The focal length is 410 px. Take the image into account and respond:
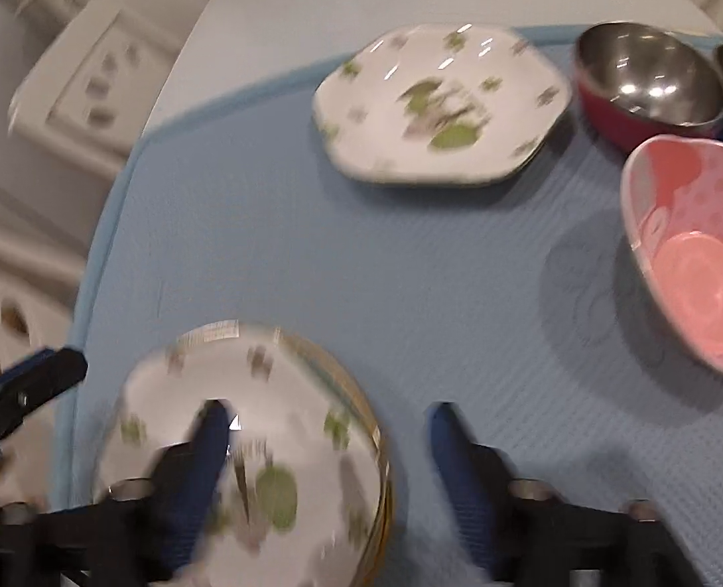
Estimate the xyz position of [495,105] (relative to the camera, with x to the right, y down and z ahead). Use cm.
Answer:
(10.5, -14.3, 28.0)

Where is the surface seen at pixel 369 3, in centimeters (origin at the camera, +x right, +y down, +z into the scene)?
(1.8, -36.2, 42.2)

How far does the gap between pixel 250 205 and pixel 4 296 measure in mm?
332

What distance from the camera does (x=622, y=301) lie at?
0.206 metres

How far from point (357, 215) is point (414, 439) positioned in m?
0.151

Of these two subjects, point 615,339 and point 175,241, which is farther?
point 175,241

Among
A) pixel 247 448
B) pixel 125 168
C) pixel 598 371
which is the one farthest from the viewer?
pixel 125 168

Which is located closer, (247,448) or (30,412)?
(30,412)

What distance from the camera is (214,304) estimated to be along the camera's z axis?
28.4 cm

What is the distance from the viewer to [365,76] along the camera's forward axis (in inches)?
12.25

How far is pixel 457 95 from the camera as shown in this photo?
0.294m

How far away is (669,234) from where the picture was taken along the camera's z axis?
0.664ft

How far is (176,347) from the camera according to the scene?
9.14 inches

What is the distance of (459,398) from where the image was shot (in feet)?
0.698

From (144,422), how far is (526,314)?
23.9cm

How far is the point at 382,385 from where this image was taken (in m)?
0.228

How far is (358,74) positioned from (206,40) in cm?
38.1

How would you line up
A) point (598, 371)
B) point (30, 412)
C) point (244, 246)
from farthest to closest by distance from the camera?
point (244, 246), point (598, 371), point (30, 412)

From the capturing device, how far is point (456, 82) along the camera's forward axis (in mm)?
300

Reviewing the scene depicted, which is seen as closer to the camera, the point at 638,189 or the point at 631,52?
the point at 638,189

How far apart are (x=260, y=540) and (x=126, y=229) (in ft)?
1.026

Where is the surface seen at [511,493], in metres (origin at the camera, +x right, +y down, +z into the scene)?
(0.033, 0.043, 0.077)

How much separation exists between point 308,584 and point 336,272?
18.6 cm
